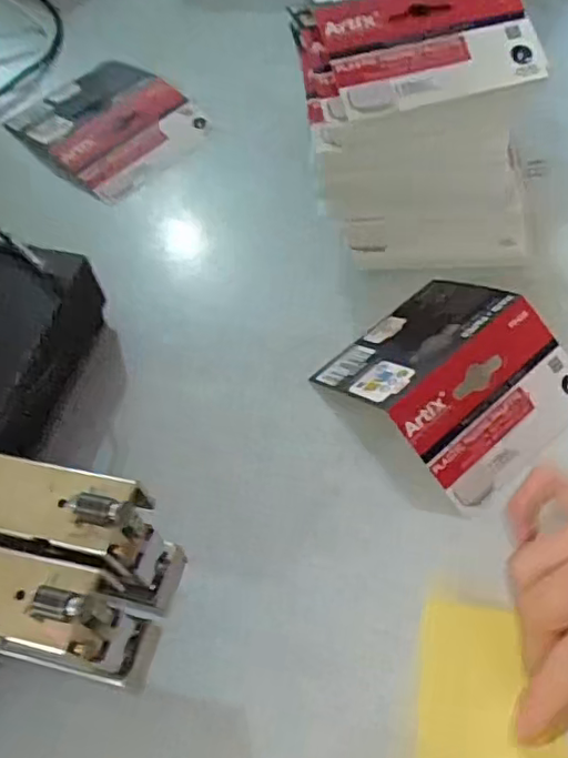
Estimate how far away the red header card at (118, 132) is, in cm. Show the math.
Endpoints: (51, 170), (172, 84)
Real size ≈ 10.3 cm
Size in pixels = √((172 − 51)² + (170 − 84)²) = 148 px
Focal length ≈ 670 px
Distance from the camera = focal length × real size / size in pixels = 670 × 10.3 / 148 = 46.6 cm
